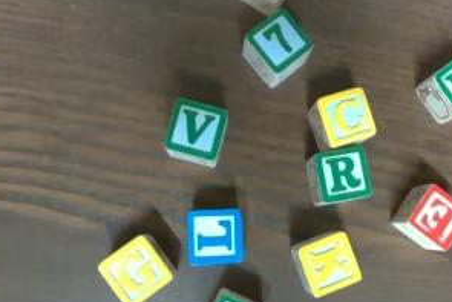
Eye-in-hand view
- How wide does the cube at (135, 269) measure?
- 3.3 cm
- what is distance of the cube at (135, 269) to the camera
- 27.1 cm
